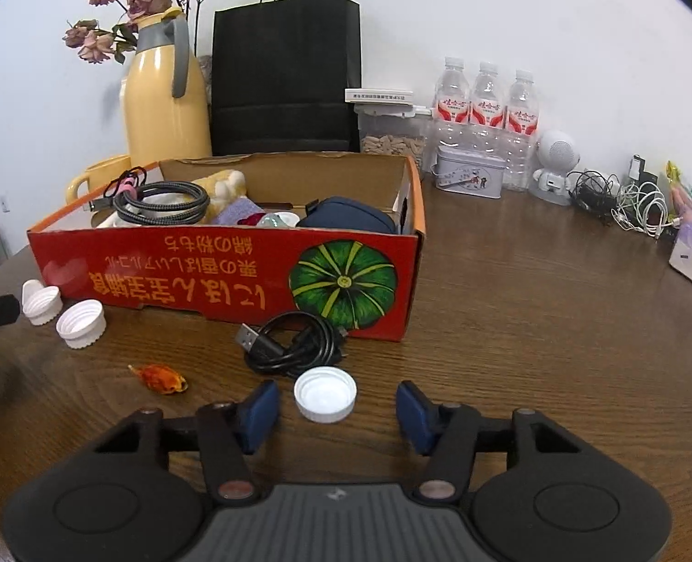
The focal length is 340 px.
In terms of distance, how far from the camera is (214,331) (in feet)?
0.68

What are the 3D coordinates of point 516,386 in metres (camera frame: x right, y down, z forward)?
(0.098, 0.058, 0.172)

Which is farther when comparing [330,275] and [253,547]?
[330,275]

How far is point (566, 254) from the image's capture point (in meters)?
0.33

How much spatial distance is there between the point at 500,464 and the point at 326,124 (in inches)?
20.27

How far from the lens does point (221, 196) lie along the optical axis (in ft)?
1.03

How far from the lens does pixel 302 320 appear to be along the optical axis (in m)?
0.20

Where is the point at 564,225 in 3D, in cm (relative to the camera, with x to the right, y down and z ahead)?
(31.7, -8.6, 41.9)

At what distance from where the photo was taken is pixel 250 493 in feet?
0.17

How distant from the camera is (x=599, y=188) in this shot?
0.47 metres

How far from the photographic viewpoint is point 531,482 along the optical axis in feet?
0.17

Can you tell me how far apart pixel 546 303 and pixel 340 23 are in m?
0.47

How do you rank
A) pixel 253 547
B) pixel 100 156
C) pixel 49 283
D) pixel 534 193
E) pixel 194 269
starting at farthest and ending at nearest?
pixel 100 156, pixel 534 193, pixel 49 283, pixel 194 269, pixel 253 547

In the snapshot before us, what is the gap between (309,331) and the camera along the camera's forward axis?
184 mm

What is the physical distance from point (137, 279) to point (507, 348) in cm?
25.1

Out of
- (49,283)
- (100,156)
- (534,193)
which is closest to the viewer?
(49,283)

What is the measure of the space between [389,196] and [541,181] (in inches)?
13.95

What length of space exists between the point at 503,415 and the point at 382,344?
0.08m

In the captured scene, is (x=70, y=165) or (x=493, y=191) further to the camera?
(x=70, y=165)

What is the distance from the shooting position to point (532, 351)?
0.20m

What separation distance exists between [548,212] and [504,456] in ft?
1.50

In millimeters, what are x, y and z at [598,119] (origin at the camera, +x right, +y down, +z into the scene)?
(486, -324, 472)
